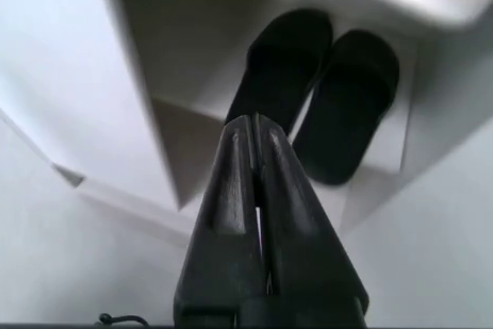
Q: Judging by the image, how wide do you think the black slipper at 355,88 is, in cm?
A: I'd estimate 8.6 cm.
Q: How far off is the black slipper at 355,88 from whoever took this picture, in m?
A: Maybe 0.445 m.
